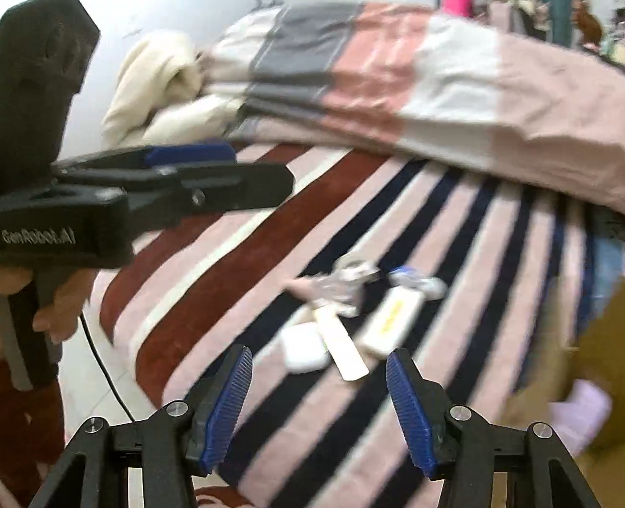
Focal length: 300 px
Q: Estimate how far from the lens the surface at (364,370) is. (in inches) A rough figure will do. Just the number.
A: 10
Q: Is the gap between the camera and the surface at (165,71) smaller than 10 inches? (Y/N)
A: N
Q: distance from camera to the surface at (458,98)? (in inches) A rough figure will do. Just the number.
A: 16
